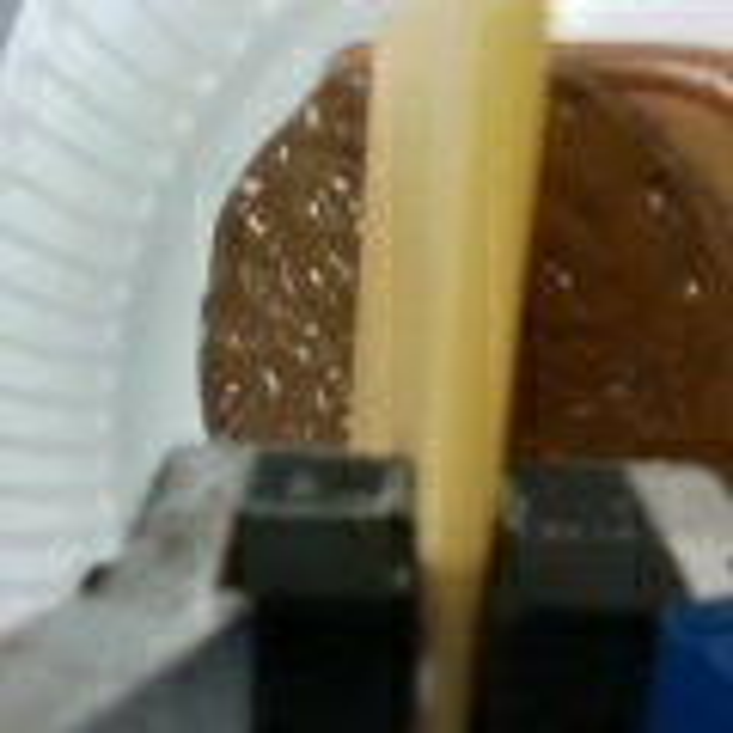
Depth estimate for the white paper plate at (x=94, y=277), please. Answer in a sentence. Its depth is about 147 mm.
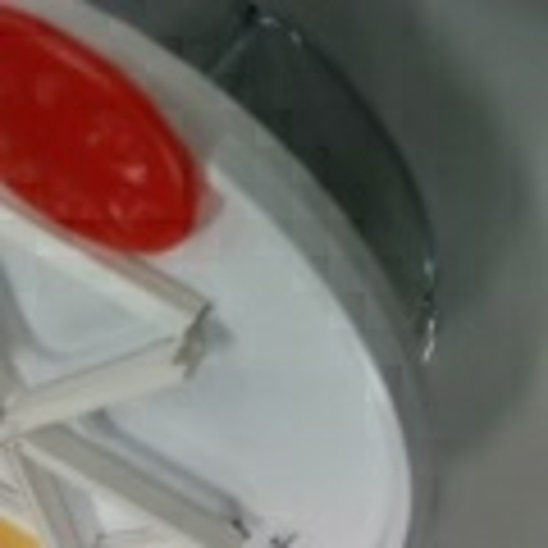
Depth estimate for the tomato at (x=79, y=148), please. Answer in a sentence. Its depth is about 158 mm.
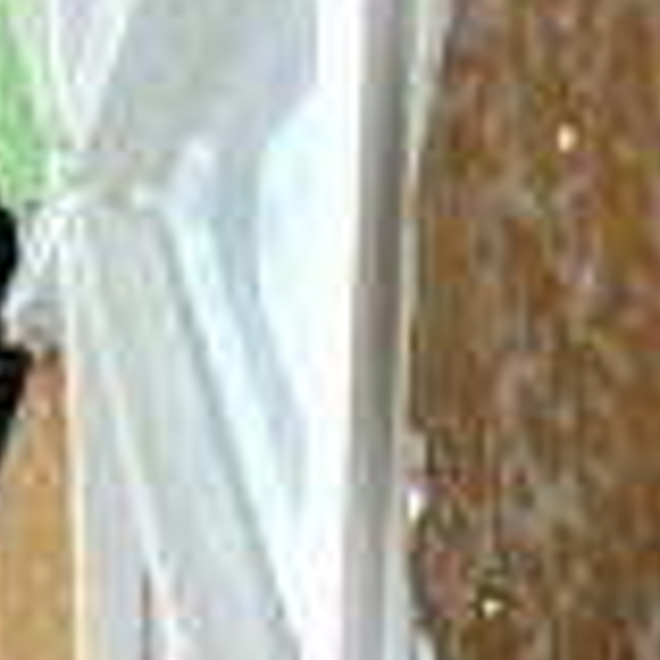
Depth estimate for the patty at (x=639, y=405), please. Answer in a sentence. Its depth is about 59 mm.
